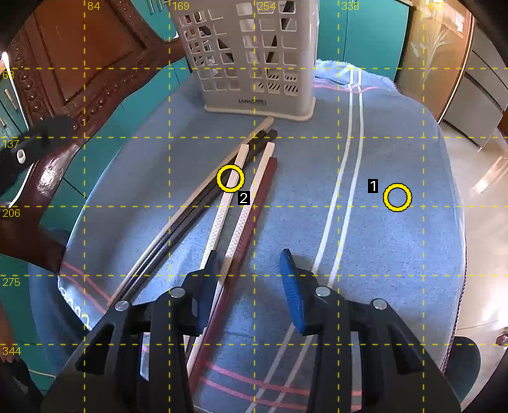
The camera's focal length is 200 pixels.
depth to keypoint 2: 155 millimeters
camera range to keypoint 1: 130 millimeters
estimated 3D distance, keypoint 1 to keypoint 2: 141 millimeters
